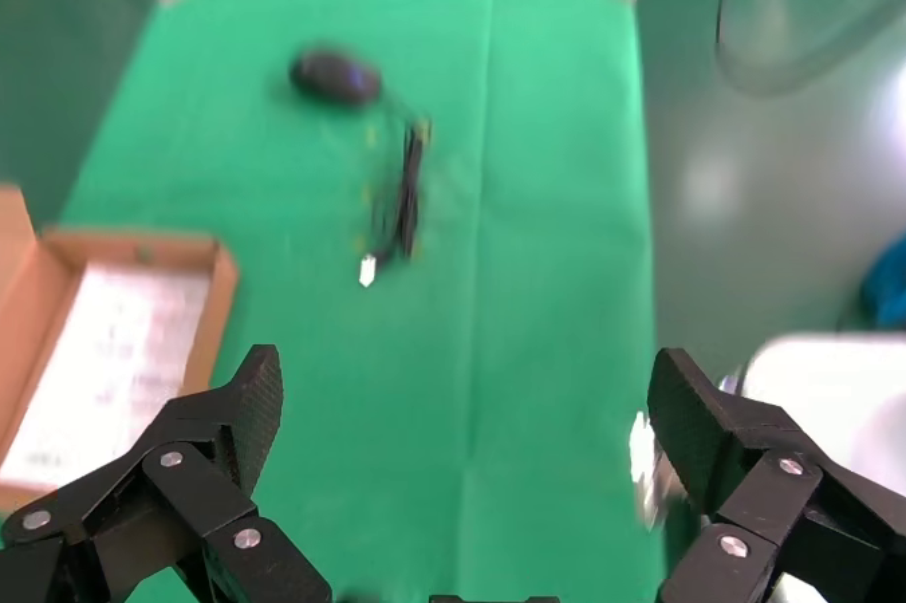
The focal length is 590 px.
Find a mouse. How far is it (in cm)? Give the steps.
Pixel: (334, 75)
Edge pixels: (326, 101), (346, 54)
Apparent size = sqrt((346 - 326)^2 + (101 - 54)^2) = 51 px
Real size ≈ 5.1 cm
Distance from the camera = focal length * real size / apparent size = 590 * 5.1 / 51 = 59.0 cm
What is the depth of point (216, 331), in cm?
49.4
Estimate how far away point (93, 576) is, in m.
0.095
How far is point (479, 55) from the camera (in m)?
0.612
